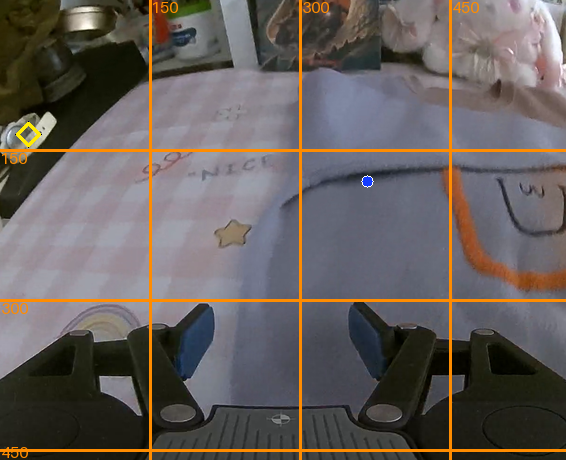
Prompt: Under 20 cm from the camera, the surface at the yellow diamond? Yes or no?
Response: No

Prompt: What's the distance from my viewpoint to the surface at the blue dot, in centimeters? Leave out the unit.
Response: 24

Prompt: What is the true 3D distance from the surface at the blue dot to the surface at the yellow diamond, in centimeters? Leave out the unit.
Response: 39

